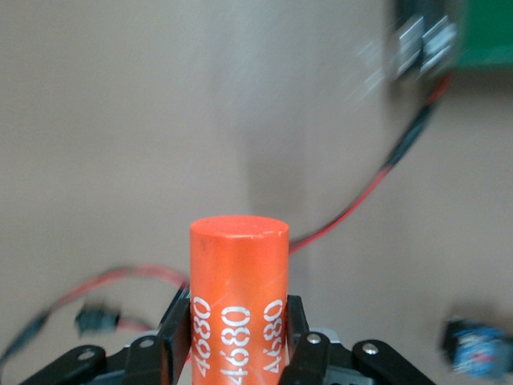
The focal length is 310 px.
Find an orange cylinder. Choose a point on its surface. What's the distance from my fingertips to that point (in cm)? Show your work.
Where the fingertips would meet: pixel (239, 313), depth ~ 16.4 cm
Orange cylinder: pixel (239, 252), depth ~ 12.7 cm
Forward = object depth - fingertip depth = 12.7 - 16.4 = -3.7 cm
Right of the fingertips ~ 0.2 cm
Down from the fingertips ~ -3.9 cm
Total distance = sqrt(forward**2 + right**2 + down**2) = sqrt((-3.7)**2 + 0.2**2 + (-3.9)**2) = 5.4 cm
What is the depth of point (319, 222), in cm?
26.1
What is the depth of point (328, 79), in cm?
24.2
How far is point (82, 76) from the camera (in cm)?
25.9
